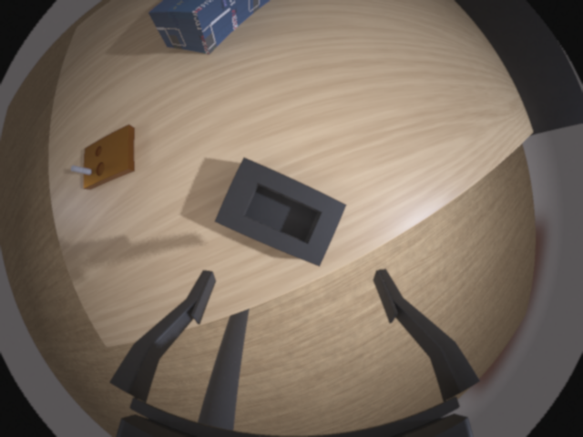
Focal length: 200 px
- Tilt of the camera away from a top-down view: 7°
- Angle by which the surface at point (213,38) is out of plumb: 0°
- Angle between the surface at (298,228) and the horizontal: 0°
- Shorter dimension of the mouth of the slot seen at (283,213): 2.8 cm
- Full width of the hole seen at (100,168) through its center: 1.6 cm
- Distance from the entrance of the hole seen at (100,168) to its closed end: 0.4 cm
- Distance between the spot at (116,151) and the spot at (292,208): 19.7 cm
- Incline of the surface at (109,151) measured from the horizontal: 0°
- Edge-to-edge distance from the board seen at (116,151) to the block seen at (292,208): 11.3 cm
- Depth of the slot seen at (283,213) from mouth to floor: 1.5 cm
